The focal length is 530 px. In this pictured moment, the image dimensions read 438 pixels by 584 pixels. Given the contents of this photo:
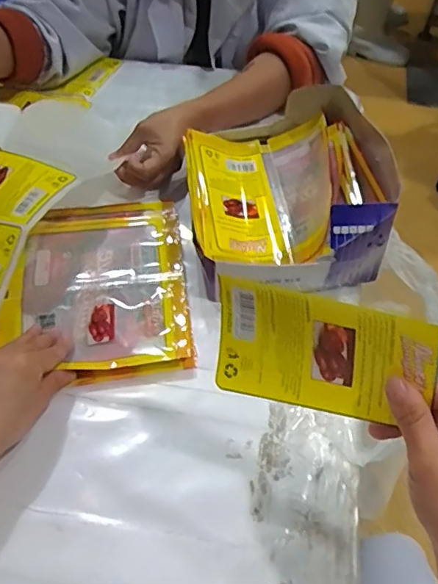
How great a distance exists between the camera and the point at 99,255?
551 mm

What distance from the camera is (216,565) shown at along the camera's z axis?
1.328ft

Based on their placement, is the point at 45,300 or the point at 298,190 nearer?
the point at 45,300

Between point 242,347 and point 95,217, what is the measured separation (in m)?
0.308

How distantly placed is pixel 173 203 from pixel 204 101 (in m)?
0.133

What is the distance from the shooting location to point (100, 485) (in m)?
0.441

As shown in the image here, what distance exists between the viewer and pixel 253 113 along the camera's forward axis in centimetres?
67.0

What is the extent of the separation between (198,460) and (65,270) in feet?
0.763

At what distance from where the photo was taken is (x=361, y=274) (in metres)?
0.536

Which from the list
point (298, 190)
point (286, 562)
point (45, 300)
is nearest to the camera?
point (286, 562)

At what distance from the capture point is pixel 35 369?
16.86 inches

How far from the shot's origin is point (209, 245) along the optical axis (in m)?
0.526

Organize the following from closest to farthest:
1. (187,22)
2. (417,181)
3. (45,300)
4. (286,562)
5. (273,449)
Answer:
(286,562)
(273,449)
(45,300)
(187,22)
(417,181)

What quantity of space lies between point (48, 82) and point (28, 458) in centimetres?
53.3

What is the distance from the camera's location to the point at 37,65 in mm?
720

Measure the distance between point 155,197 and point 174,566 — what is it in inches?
15.38

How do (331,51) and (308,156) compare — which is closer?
(308,156)

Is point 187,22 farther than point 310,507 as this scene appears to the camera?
Yes

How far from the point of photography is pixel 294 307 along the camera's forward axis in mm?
329

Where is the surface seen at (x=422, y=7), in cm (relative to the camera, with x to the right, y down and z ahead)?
(96.2, -134.1, 241.8)

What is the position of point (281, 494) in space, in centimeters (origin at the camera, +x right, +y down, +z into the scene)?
(5.1, 16.4, 43.3)

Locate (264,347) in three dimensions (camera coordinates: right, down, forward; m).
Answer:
(0.030, 0.036, 0.349)

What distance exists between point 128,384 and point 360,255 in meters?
0.251
